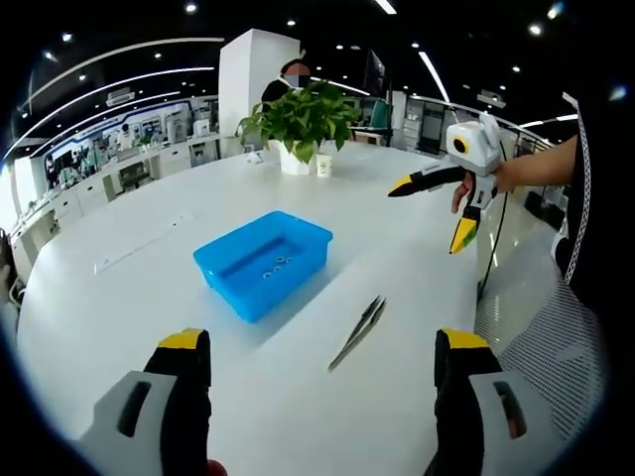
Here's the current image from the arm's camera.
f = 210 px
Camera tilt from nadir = 57°
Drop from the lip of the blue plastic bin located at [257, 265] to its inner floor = 0.051 m
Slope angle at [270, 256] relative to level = 1°
